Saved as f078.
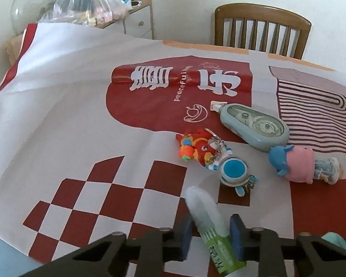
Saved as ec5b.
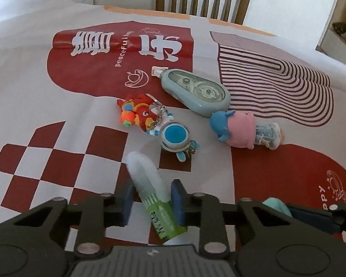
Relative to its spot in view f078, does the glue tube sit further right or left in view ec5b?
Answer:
Left.
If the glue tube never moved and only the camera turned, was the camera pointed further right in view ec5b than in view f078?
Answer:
Yes.
